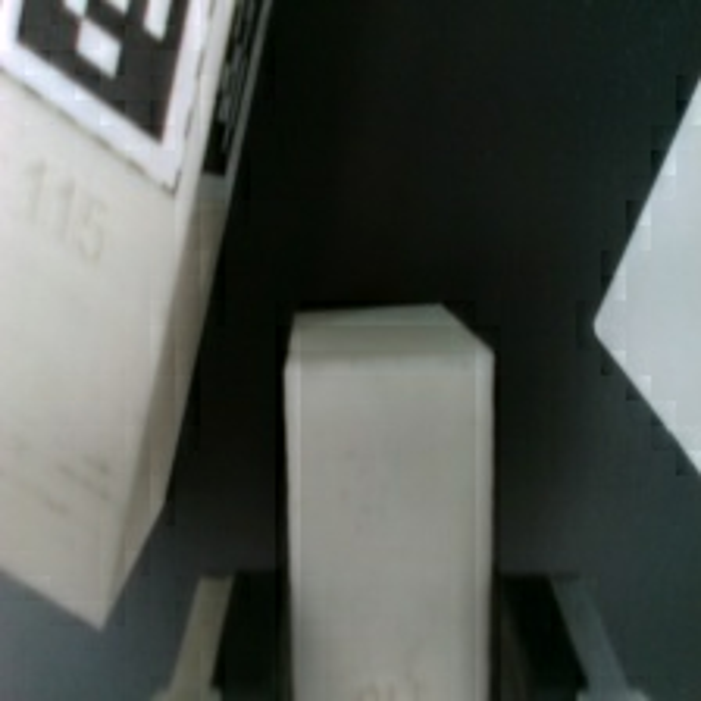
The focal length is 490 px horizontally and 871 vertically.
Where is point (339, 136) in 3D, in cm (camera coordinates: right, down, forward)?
(-0.3, -2.3, 9.8)

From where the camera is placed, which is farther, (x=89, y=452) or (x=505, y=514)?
(x=505, y=514)

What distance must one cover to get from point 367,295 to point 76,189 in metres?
0.053

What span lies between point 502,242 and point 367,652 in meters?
0.056

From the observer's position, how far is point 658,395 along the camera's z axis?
0.107 metres

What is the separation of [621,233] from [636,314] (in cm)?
1.1

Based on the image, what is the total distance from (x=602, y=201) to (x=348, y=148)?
0.174 ft

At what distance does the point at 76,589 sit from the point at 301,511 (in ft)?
0.109

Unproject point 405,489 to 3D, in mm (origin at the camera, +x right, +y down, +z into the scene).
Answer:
(7, 12, 70)

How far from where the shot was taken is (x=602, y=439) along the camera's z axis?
0.107 m

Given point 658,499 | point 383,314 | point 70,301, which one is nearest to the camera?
point 70,301

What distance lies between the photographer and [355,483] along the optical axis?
0.069 m

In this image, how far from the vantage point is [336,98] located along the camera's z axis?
9.8 centimetres

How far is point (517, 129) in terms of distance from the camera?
0.330ft

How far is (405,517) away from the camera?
0.070m

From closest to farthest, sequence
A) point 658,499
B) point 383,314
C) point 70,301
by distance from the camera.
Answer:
point 70,301, point 383,314, point 658,499

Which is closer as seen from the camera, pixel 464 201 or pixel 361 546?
pixel 361 546

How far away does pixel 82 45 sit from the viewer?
0.215ft

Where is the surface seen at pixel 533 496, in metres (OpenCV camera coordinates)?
(0.039, 0.018, 0.108)

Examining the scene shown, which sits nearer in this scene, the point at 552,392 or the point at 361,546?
the point at 361,546

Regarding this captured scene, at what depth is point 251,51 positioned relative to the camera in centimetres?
8.8

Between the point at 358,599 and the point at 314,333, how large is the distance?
0.024 m

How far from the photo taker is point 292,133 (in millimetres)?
98
